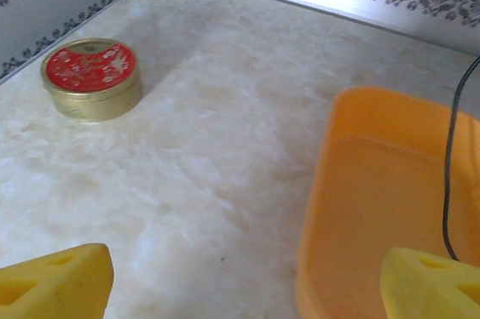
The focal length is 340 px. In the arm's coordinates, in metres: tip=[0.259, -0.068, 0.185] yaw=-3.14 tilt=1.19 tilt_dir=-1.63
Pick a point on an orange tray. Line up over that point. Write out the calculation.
Orange tray: at (402, 190)
Where the gripper would land: below the image
Gap right in the image ~ 0.182 m
Gap up in the image ~ 0.150 m
Image right, in the arm's axes = (cos(yaw), sin(yaw)) = (cos(-3.14), sin(-3.14)) = (-1.000, -0.002)
Image up, in the arm's axes = (-sin(yaw), cos(yaw)) = (0.002, -1.000)
Move = gap right * image right + gap up * image up = 0.182 * (-1.000, -0.002) + 0.150 * (0.002, -1.000) = (-0.182, -0.150) m
Target = tip + move = (0.259, -0.068) + (-0.182, -0.150) = (0.077, -0.218) m
Distance to move = sqrt((-0.182)**2 + (-0.150)**2) = 0.236 m
Lined up already (within 0.02 m)? 0.236 >= 0.02, so no
